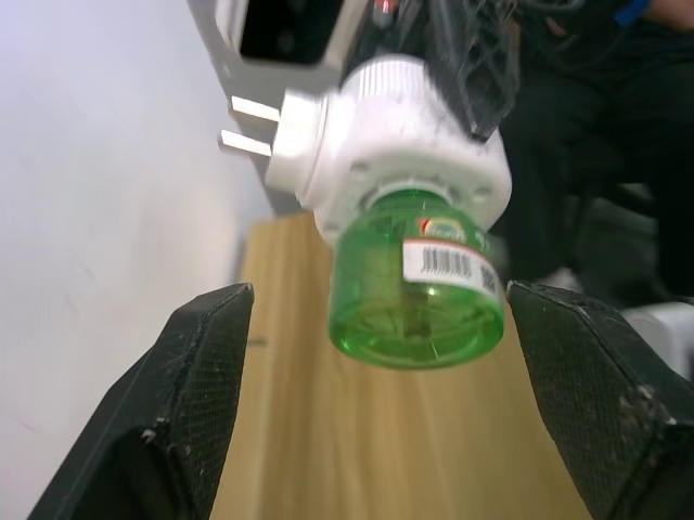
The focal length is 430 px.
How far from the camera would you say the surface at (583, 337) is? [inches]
Roughly 2.8 in.
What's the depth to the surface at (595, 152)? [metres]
Somewhere near 0.936 m.
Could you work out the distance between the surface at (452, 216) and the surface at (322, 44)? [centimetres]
It comes to 11.1 cm.
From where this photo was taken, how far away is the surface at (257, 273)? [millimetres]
Its depth is about 542 mm.
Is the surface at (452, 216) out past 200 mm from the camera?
Nope.
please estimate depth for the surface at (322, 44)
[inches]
Roughly 6.9 in.
